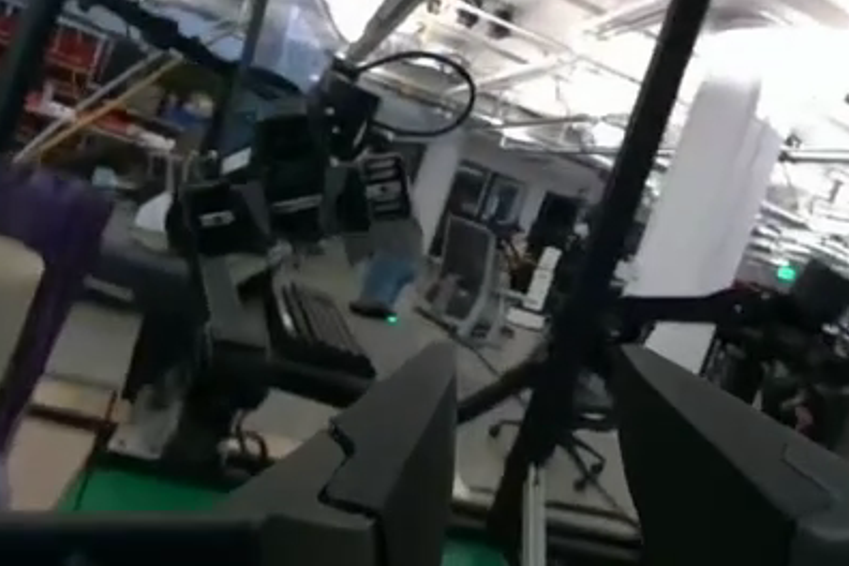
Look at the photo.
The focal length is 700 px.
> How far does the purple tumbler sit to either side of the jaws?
Just about 23.3 centimeters to the left.
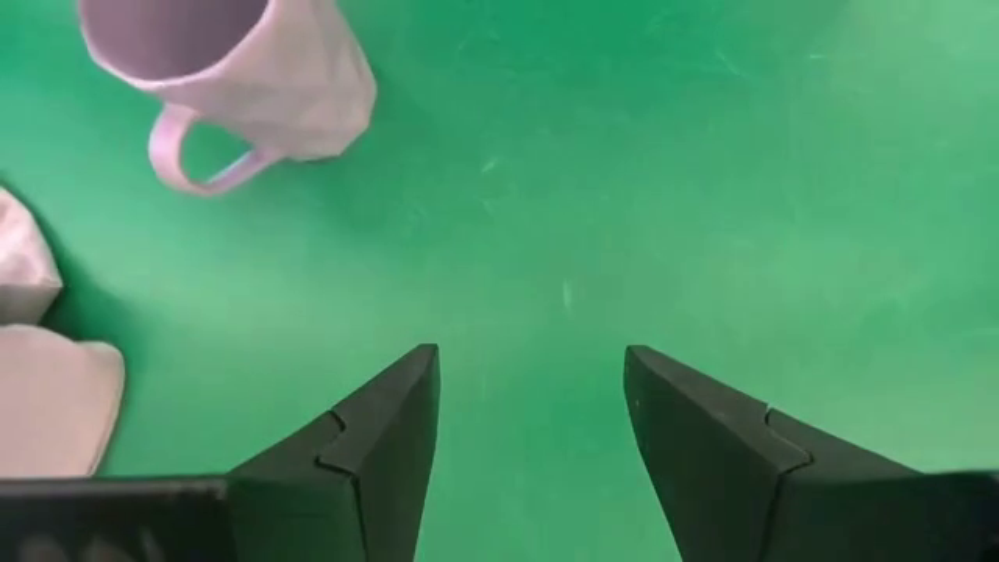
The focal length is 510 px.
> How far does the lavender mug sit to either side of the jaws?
Just about 9.9 centimeters to the left.
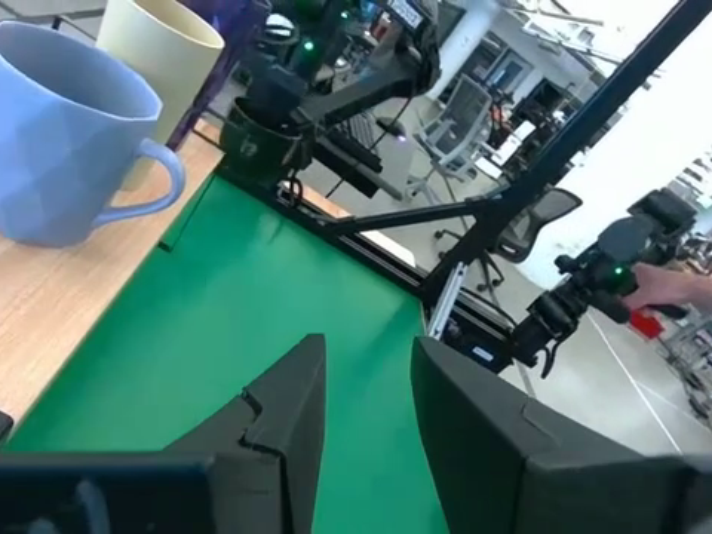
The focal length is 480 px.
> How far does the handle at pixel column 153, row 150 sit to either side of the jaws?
Just about 11.1 centimeters to the left.
